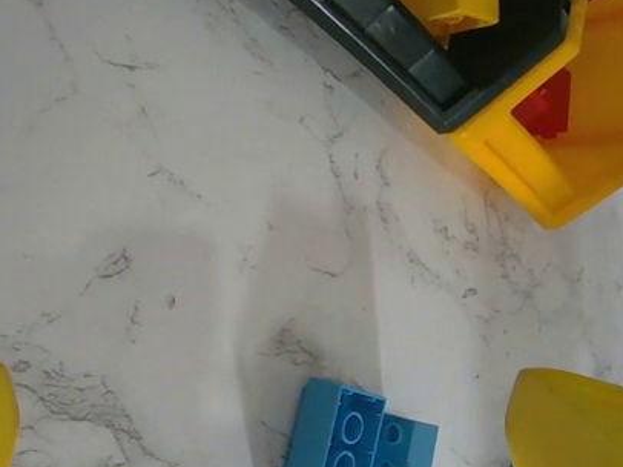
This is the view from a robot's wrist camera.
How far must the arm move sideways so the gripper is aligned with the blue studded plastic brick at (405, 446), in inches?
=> right by 2.5 inches
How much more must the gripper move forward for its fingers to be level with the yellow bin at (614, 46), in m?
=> about 0.306 metres
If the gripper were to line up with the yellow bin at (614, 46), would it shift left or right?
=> right
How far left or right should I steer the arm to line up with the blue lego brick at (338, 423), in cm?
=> right by 3.1 centimetres
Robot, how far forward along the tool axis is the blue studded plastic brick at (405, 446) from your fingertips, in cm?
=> about 10.9 centimetres
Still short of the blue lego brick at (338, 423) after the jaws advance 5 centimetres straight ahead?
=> yes
